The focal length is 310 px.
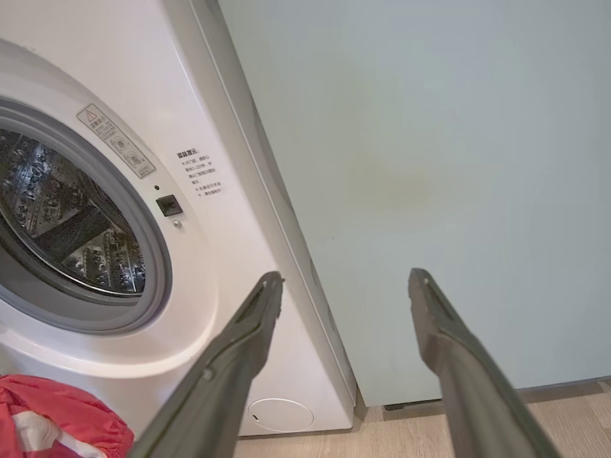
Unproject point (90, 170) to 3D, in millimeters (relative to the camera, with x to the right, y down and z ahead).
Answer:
(-226, -62, 353)

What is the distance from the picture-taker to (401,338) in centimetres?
41.1

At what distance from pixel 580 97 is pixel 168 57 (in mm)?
354

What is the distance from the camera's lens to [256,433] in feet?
1.896

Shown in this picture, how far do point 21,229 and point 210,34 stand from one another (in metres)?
0.508

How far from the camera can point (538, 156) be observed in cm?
27.0

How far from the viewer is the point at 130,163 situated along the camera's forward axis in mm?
347

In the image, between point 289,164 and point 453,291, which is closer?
point 289,164

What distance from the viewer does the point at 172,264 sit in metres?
0.415

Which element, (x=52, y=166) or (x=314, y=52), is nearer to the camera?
(x=314, y=52)

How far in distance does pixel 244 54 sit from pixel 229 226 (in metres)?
0.167

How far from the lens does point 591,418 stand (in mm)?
436

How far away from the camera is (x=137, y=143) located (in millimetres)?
333

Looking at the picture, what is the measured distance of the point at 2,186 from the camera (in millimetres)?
525

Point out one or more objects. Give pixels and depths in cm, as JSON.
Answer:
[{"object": "warning-triangle sticker", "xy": [116, 140], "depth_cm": 33.5}, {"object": "washing machine", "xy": [94, 51], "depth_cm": 27.6}]

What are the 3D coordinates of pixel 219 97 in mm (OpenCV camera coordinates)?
(-76, -118, 291)

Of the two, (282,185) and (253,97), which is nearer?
(253,97)
